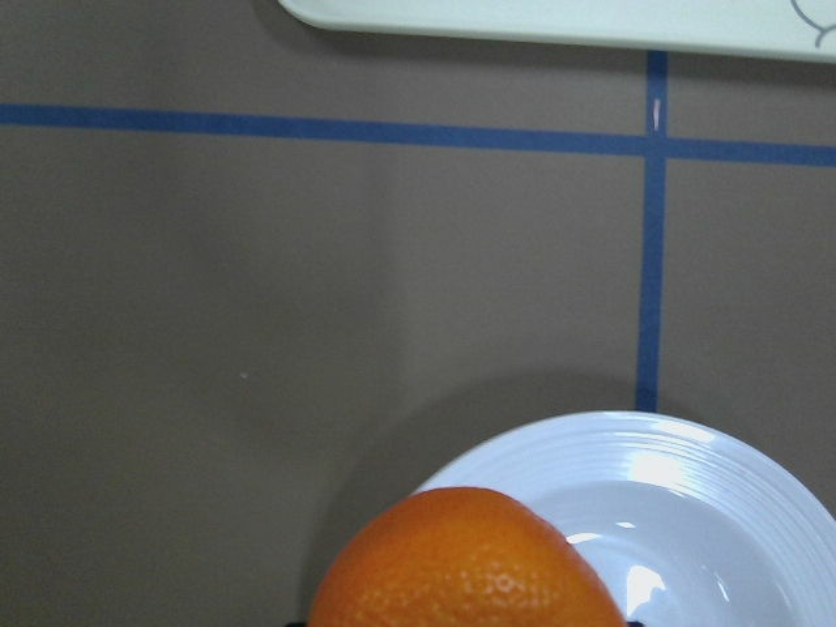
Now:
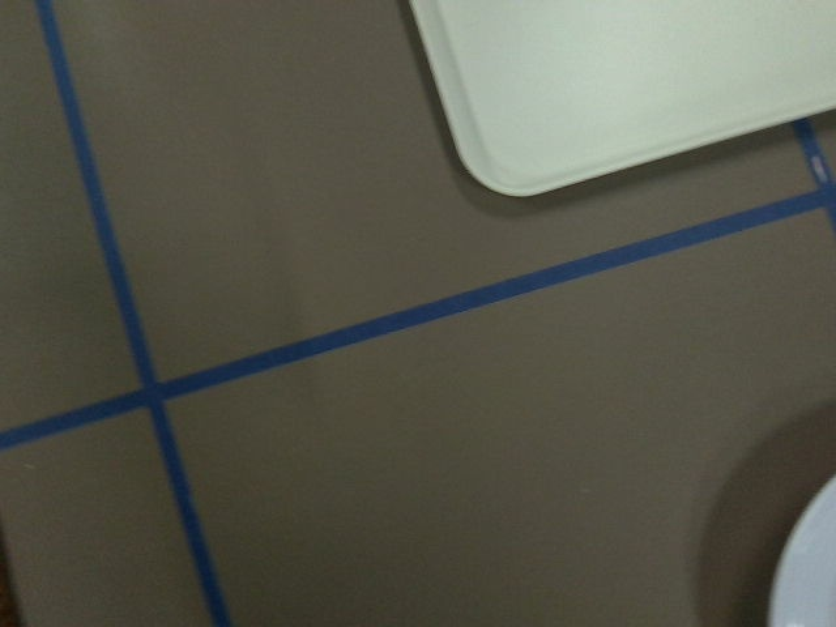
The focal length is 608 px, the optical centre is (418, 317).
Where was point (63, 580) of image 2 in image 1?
out of view
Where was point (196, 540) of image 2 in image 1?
out of view
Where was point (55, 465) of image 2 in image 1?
out of view
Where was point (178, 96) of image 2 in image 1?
out of view
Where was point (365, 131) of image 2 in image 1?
out of view
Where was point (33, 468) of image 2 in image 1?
out of view
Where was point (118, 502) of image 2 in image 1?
out of view
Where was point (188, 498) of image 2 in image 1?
out of view
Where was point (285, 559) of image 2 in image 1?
out of view
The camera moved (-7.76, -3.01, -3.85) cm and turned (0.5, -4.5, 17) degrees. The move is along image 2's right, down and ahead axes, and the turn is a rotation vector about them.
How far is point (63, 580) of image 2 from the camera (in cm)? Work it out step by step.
In image 1: out of view, so can't triangulate
Estimated depth: about 34.4 cm
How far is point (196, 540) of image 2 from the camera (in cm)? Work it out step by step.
In image 1: out of view, so can't triangulate
Estimated depth: about 34.0 cm
